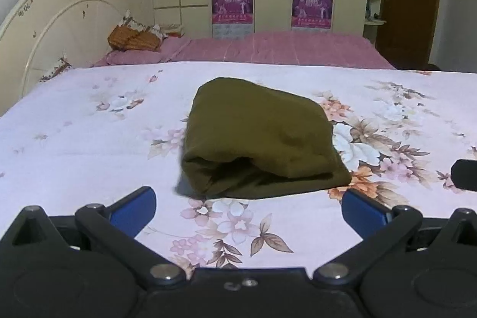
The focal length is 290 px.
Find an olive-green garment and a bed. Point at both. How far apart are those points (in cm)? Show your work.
Olive-green garment: at (257, 138), depth ~ 37.0 cm
Bed: at (46, 138), depth ~ 45.0 cm
Gap across the image ~ 40.6 cm
Depth gap = 45.0 - 37.0 = 8.0 cm
Distance = sqrt(gap across the image**2 + depth gap**2) = sqrt(40.6**2 + 8.0**2) = 41.4 cm
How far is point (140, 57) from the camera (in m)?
1.648
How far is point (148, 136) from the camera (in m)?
0.475
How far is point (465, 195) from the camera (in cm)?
34.2
